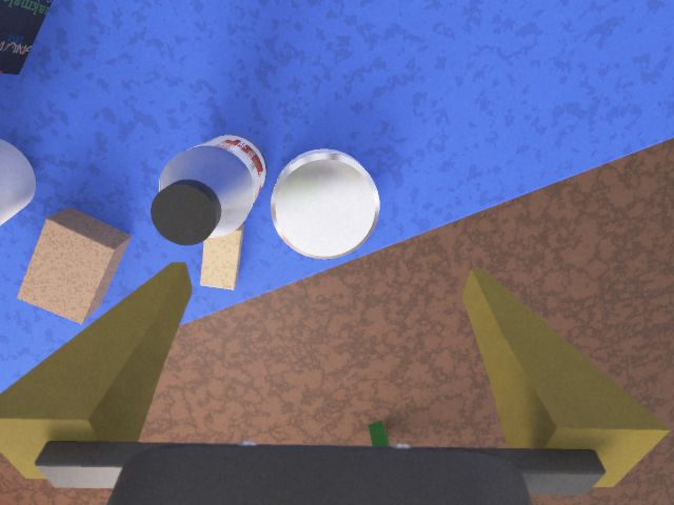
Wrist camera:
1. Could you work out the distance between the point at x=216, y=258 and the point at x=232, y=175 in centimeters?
13
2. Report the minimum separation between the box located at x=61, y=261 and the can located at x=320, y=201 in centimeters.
12
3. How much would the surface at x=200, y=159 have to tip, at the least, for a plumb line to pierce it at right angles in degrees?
65
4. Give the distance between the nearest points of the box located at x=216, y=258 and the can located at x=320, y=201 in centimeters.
3
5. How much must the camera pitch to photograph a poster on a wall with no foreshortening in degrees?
69
